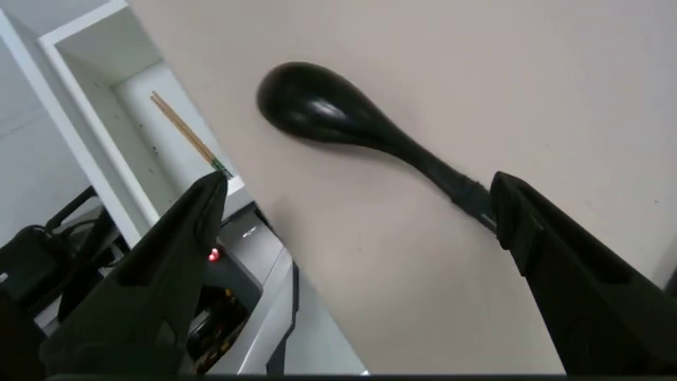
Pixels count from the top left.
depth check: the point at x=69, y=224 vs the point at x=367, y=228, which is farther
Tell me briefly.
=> The point at x=69, y=224 is further.
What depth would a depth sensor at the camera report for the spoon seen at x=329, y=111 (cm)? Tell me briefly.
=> Looks like 15.5 centimeters.
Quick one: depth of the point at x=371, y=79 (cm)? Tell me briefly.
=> Around 18.1 centimeters.
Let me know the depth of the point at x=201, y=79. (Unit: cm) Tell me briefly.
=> That's 17.6 centimeters.
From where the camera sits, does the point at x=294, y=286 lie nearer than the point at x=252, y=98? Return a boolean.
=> false
